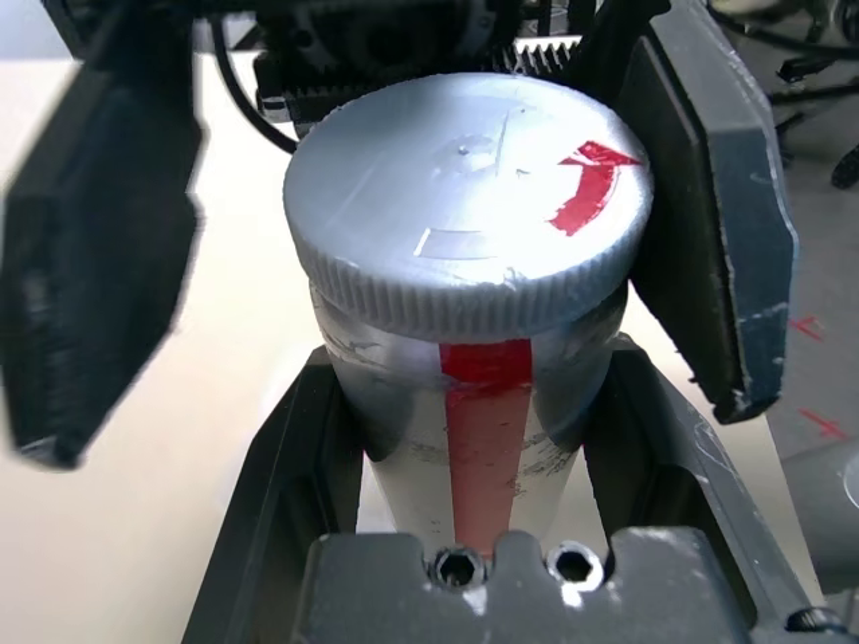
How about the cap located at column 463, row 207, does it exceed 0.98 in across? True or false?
true
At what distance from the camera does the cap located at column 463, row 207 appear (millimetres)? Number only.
74
